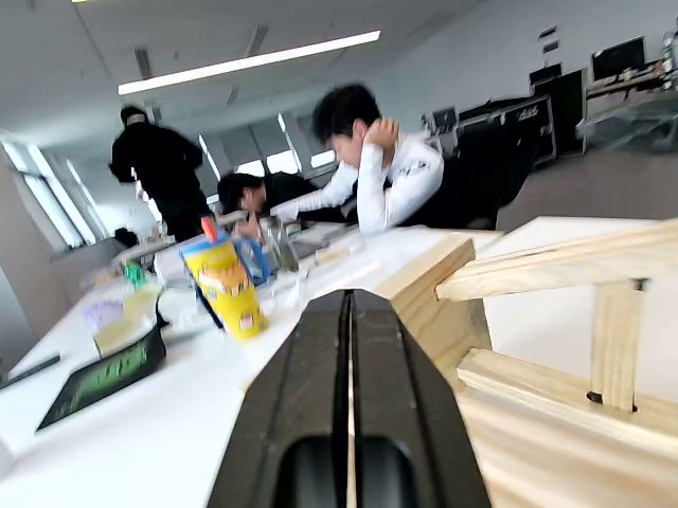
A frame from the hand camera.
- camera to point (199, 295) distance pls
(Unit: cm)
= 60.0
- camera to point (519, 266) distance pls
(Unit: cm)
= 16.3
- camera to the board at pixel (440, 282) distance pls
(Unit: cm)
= 21.6
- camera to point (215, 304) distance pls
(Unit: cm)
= 57.9
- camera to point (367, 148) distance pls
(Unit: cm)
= 98.8
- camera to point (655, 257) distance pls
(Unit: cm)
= 12.2
